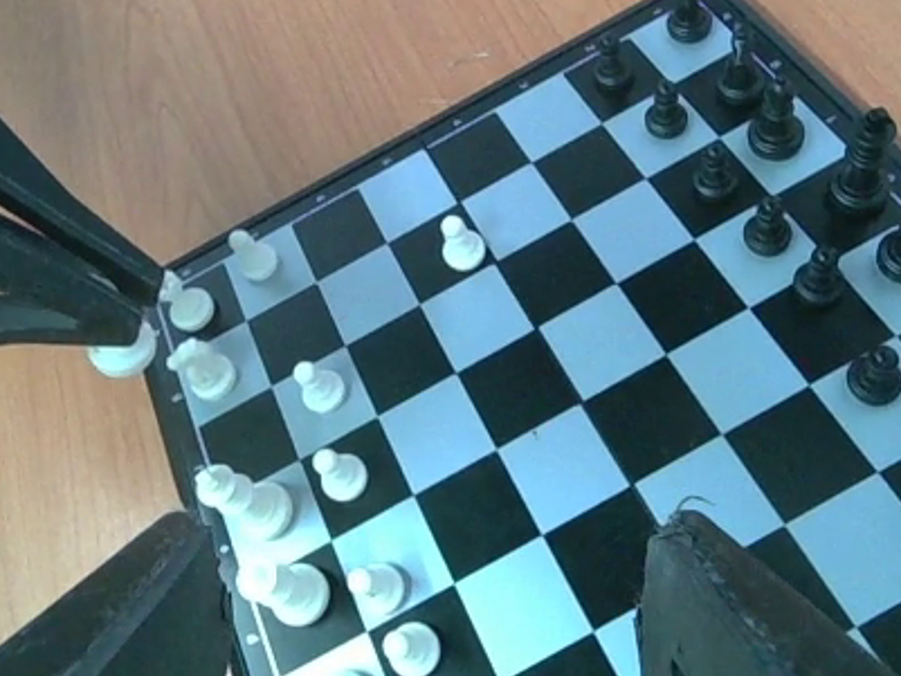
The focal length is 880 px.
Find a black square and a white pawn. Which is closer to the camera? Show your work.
Black square: at (803, 461), depth ≈ 26.5 cm
White pawn: at (461, 250), depth ≈ 32.6 cm
Depths: 26.5 < 32.6
Closer: black square
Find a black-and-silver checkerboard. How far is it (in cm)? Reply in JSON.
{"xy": [628, 367], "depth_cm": 29.5}
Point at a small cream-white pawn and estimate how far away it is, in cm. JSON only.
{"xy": [322, 385], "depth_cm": 31.5}
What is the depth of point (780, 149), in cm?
31.2
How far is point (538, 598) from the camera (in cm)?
26.7
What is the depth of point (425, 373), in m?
0.314
